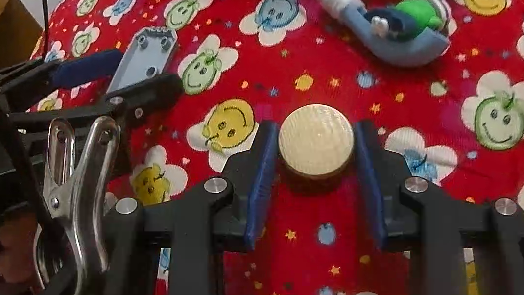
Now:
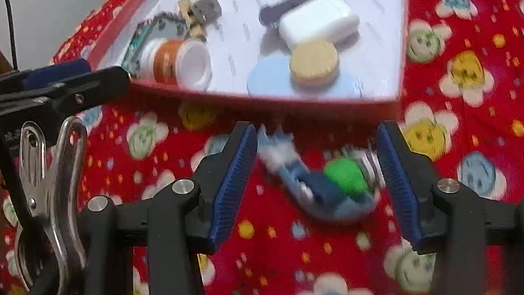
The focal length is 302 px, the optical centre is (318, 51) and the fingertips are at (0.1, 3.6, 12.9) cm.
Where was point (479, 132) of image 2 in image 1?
out of view
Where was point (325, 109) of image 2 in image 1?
out of view
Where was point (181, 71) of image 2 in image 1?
out of view
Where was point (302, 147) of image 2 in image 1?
out of view
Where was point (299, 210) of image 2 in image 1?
[366, 54]
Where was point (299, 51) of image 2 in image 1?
out of view
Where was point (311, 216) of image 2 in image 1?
[379, 59]
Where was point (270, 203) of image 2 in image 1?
[332, 51]
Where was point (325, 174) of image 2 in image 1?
[398, 8]
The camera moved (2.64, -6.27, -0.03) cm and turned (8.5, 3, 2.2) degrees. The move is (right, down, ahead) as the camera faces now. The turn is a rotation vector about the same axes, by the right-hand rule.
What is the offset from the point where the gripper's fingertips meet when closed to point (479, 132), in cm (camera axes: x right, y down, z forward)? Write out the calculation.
Match in image 1: out of view, so can't triangulate
Estimated depth ≈ 15.5 cm
Right of the camera ≈ 9.4 cm
Down from the camera ≈ 4.8 cm
Offset = (right, down, depth) − fingertips = (9.4, 4.8, 15.5) − (0.1, 3.6, 12.9) = (9.3, 1.2, 2.6) cm
Between the fingers? no
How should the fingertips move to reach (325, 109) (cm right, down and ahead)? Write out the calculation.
Match in image 1: out of view, so can't triangulate
Estimated depth ≈ 16.4 cm
Right of the camera = (x − centre x) × depth / focal length = (325 − 318) × 16.4 / 302 = 0.4 cm
Down from the camera = (y − centre y) × depth / focal length = (109 − 51) × 16.4 / 302 = 3.1 cm
Offset = (right, down, depth) − fingertips = (0.4, 3.1, 16.4) − (0.1, 3.6, 12.9) = (0.3, -0.5, 3.5) cm
Between the fingers? no
